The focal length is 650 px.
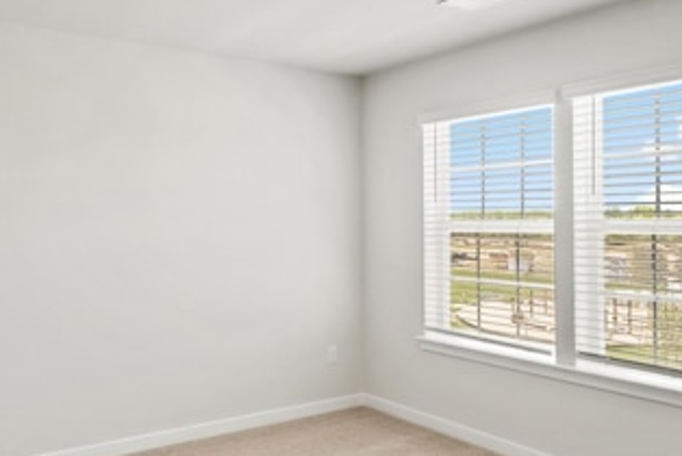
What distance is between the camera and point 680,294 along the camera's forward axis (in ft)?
11.1

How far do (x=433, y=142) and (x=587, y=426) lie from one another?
1874 mm

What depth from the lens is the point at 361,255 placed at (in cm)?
490

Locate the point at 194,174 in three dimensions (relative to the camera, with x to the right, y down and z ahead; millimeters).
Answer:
(-918, -331, 3941)

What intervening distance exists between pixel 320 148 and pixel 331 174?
0.68ft

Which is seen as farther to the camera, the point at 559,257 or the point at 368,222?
the point at 368,222

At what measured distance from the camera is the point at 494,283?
13.6 ft

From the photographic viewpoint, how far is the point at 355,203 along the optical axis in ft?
16.0

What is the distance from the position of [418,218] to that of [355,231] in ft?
1.83

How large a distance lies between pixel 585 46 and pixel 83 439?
11.1 ft

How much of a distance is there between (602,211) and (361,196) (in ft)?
5.66

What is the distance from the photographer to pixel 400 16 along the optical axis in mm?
3486

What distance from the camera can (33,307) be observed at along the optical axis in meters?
3.26

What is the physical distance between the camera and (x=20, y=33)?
10.5 feet

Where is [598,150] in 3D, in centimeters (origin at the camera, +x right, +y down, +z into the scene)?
(127, -39, 364)

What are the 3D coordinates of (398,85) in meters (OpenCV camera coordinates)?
(0.36, -0.97, 4.59)

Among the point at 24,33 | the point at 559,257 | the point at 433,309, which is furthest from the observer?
the point at 433,309

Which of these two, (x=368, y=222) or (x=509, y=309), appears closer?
(x=509, y=309)

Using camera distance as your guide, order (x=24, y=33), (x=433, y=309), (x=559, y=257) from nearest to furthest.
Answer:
1. (x=24, y=33)
2. (x=559, y=257)
3. (x=433, y=309)

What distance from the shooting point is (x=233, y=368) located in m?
4.13

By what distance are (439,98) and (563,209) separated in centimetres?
106

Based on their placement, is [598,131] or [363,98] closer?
[598,131]

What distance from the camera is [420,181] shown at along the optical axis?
4.46m
